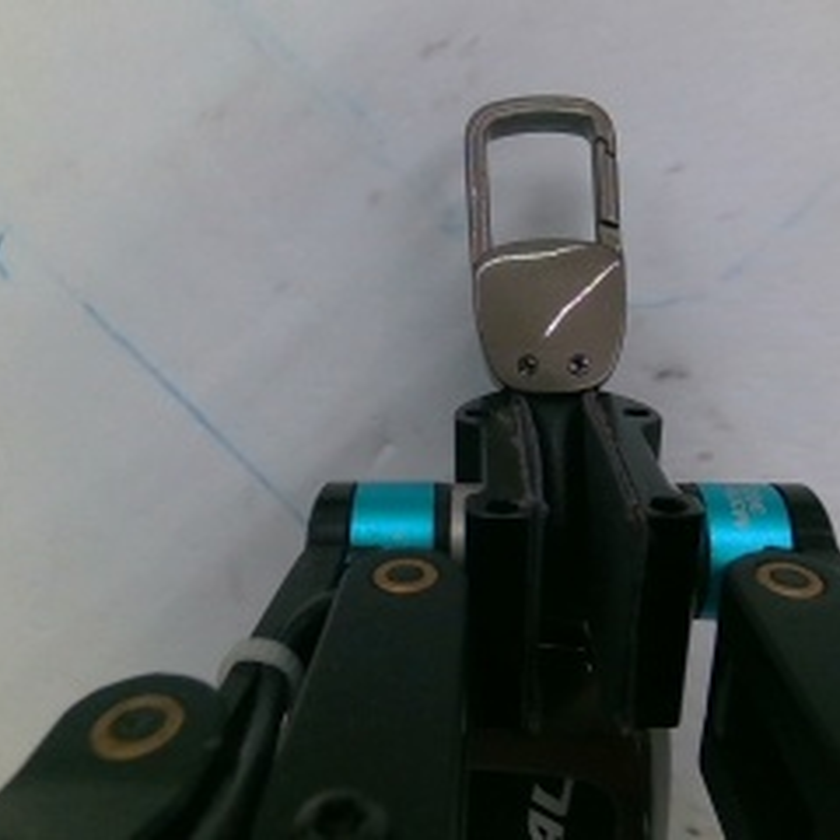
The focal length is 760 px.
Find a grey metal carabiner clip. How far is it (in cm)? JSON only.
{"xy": [551, 281], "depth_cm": 8.4}
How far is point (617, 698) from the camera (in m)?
0.077
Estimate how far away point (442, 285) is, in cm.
12.4
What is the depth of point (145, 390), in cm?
12.8
